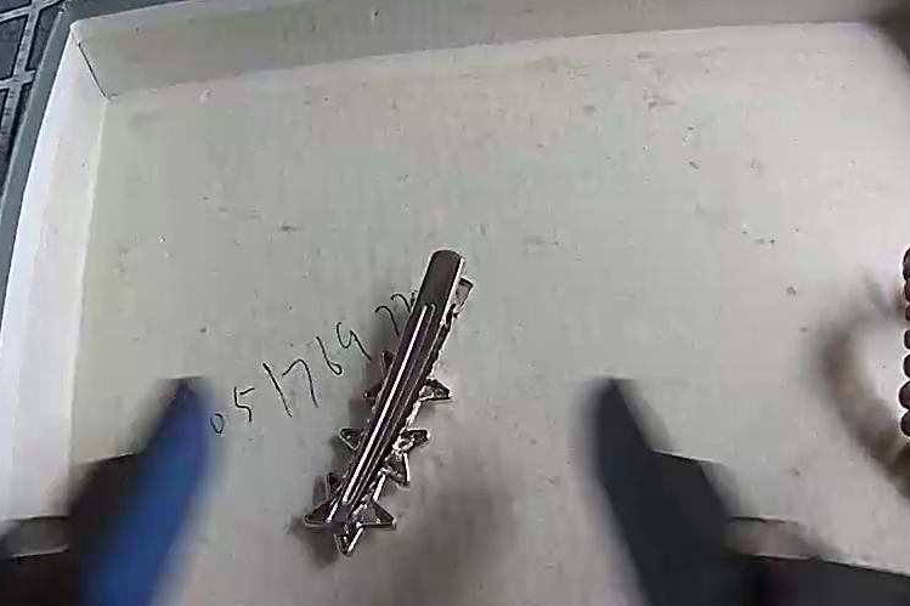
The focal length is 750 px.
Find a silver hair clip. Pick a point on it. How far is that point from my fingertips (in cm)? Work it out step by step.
Where the fingertips would meet: at (397, 395), depth ~ 13.1 cm
Silver hair clip: at (379, 451), depth ~ 14.0 cm
Ahead = object depth - fingertip depth = 14.0 - 13.1 = 0.9 cm
Right of the fingertips ~ -0.3 cm
Down from the fingertips ~ 1.4 cm
Distance = sqrt(ahead**2 + right**2 + down**2) = sqrt(0.9**2 + (-0.3)**2 + 1.4**2) = 1.7 cm
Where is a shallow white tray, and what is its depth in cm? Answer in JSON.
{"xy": [683, 165], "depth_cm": 18.8}
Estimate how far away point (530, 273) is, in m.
0.17
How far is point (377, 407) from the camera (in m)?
0.14
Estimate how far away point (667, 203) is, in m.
0.18
